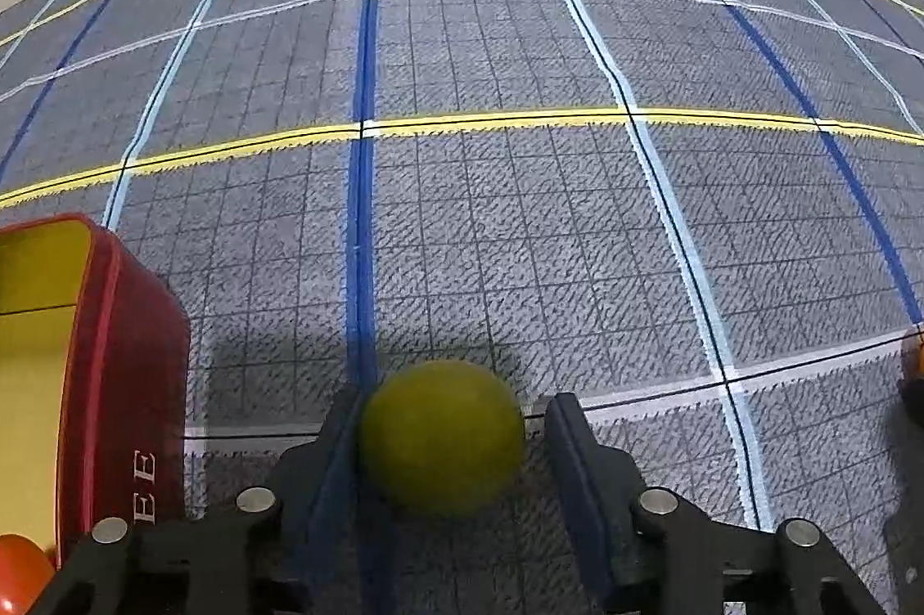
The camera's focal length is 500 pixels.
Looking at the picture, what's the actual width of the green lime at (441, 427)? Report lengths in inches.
Close to 1.3 inches.
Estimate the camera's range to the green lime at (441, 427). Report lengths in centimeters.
Somewhere near 9.5 centimeters.
